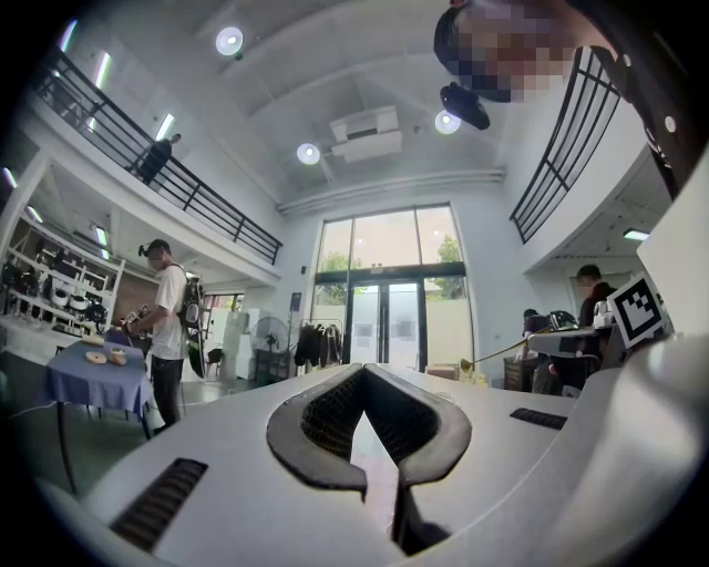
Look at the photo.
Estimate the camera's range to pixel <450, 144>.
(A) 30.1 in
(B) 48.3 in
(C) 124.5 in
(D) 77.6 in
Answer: C
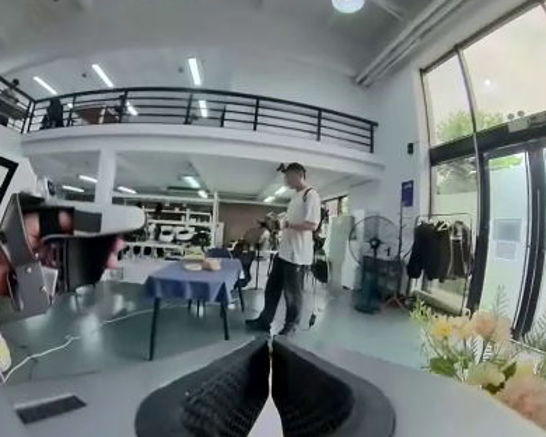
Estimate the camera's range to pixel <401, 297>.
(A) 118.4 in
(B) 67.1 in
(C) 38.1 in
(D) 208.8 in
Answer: A
